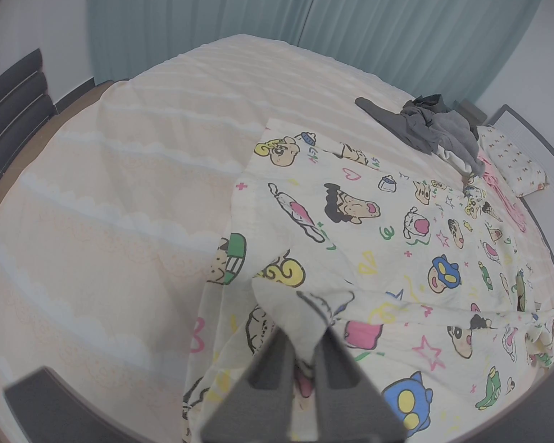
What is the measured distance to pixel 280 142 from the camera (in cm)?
19.6

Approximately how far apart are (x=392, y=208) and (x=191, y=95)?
0.309m

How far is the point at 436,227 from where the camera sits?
181 millimetres

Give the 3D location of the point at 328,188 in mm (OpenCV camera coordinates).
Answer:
(48, -31, 172)

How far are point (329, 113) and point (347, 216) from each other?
0.226m

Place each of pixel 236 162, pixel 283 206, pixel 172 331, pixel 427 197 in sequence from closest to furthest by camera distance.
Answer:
pixel 172 331, pixel 283 206, pixel 236 162, pixel 427 197

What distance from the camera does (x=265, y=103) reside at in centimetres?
25.5

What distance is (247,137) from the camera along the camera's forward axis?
0.649 ft

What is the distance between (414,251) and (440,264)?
43mm

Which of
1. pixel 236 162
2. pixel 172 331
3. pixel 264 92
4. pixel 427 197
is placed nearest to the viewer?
pixel 172 331

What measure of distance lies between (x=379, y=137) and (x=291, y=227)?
0.907ft

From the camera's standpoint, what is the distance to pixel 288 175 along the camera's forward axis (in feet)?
0.564

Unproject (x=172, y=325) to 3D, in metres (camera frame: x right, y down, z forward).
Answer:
(-0.061, 0.058, 0.092)

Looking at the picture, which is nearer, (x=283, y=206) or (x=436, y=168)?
(x=283, y=206)

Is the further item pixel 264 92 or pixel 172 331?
pixel 264 92

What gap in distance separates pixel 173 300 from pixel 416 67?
1796 mm

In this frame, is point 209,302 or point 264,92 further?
point 264,92

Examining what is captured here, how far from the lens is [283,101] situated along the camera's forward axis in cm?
27.4

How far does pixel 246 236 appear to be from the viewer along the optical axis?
4.98 inches

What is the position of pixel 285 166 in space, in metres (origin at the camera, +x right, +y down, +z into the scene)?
(0.008, -0.053, 0.177)

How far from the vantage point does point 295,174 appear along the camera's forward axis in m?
0.175

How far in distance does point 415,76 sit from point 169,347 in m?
1.839

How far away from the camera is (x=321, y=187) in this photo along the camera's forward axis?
172 millimetres
